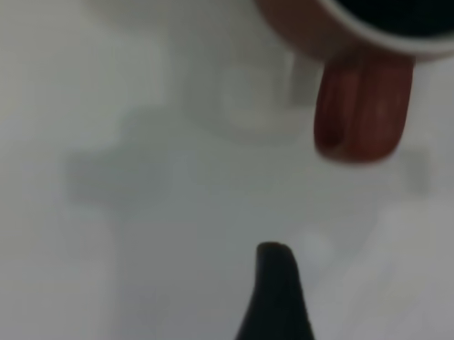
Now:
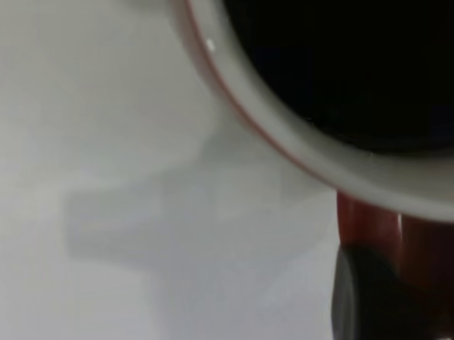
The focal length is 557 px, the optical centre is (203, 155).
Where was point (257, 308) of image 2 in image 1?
[423, 160]
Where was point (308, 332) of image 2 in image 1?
[451, 190]
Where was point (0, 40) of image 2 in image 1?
out of view
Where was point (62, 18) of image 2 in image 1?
out of view
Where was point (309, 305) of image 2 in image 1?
out of view
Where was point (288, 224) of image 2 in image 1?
out of view
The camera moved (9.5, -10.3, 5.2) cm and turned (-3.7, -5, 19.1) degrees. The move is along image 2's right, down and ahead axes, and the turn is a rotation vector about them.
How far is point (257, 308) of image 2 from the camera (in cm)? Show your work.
Same point in image 1: (423, 160)
Lens distortion: small
Without the rotation = (423, 160) rotated by (3.7, 5, -19.1) degrees = (465, 40)
Parallax in y = 40 - 308 = -268 px
Pixels from centre = 40 - 155 = -115 px
Depth = (focal length * move down - pixels from centre * move ahead) / parallax = (557 * (-10.3) - (-115) * 5.2) / (-268) = (-5737.1 - (-598)) / (-268) = -5139.1 / (-268) = 19.2 cm
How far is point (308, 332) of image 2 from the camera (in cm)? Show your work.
Same point in image 1: (451, 190)
Lens distortion: small
Without the rotation = (451, 190) rotated by (3.7, 5, -19.1) degrees = (503, 60)
Parallax in y = 60 - 332 = -272 px
Pixels from centre = 60 - 155 = -95 px
Depth = (focal length * move down - pixels from centre * move ahead) / parallax = (557 * (-10.3) - (-95) * 5.2) / (-272) = (-5737.1 - (-494)) / (-272) = -5243.1 / (-272) = 19.3 cm
